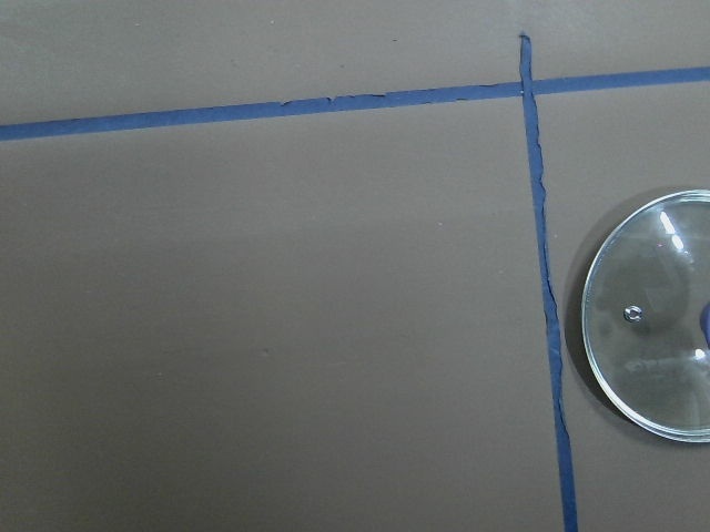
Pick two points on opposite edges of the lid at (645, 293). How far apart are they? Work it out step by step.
Real size ≈ 15.1 cm
Edges: (645, 205), (645, 428)
Size in the image = 428 - 205 = 223 px
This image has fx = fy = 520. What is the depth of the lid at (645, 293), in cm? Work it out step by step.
Depth = focal length · real size / size in the image = 520 · 15.1 / 223 = 35.2 cm
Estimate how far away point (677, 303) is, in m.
0.352
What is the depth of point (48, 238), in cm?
33.3
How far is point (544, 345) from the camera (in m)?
0.352
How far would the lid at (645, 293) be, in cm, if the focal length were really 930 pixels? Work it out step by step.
Depth = focal length · real size / size in the image = 930 · 15.1 / 223 = 63.0 cm
